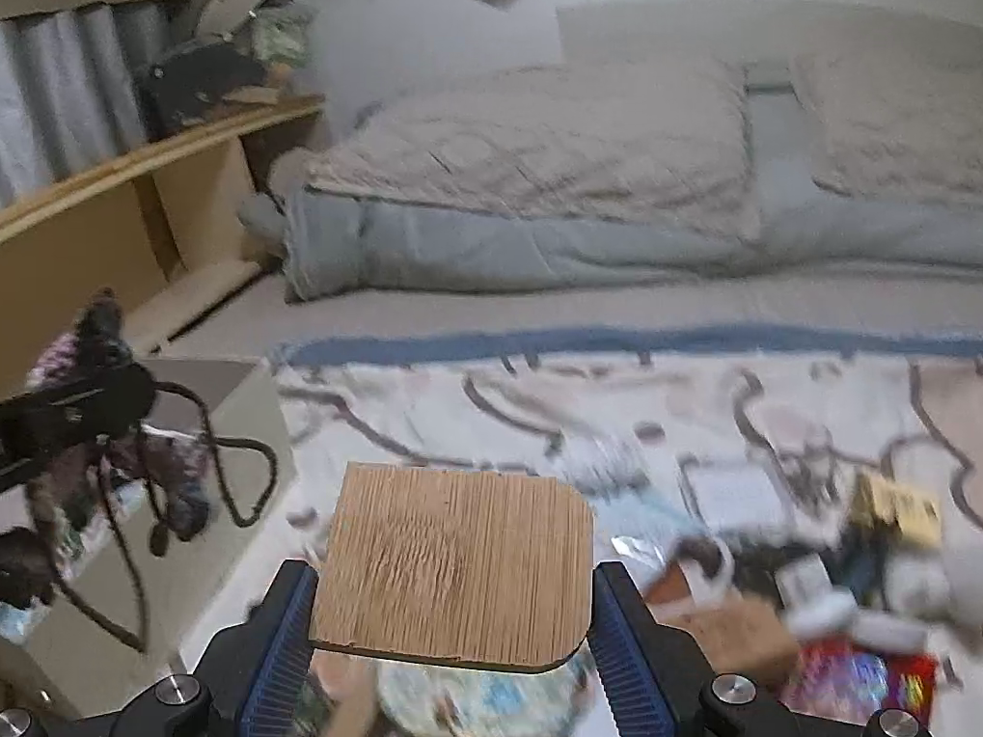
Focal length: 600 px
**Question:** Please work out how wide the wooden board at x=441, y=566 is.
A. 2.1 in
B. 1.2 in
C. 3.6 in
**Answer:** A

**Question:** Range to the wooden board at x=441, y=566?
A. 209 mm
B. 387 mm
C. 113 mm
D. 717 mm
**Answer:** C

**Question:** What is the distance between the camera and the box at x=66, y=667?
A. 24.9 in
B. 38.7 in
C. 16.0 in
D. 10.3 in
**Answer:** D

